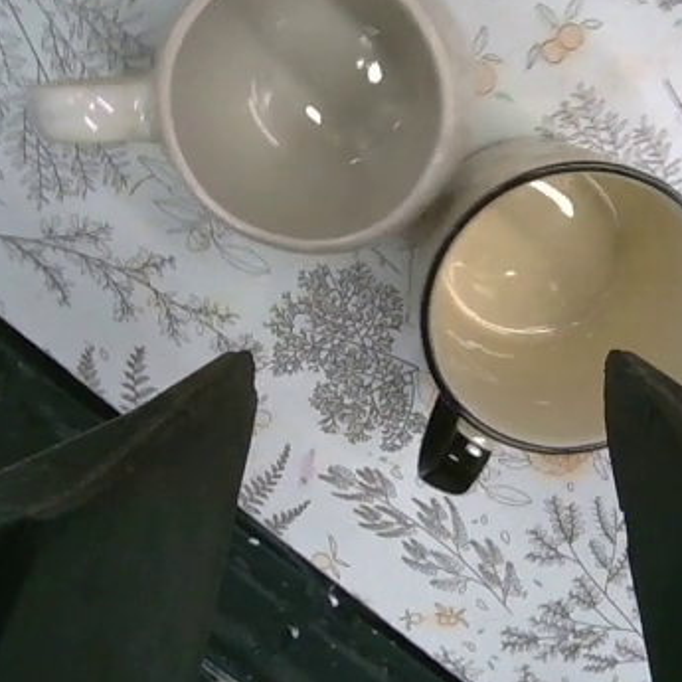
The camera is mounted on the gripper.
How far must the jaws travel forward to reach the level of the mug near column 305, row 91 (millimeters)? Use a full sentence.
The along-axis distance from the fingertips to the mug near column 305, row 91 works out to 149 millimeters.
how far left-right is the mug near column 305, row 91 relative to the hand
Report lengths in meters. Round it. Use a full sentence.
With respect to the gripper tips, the lateral displacement of the mug near column 305, row 91 is 0.05 meters to the left.
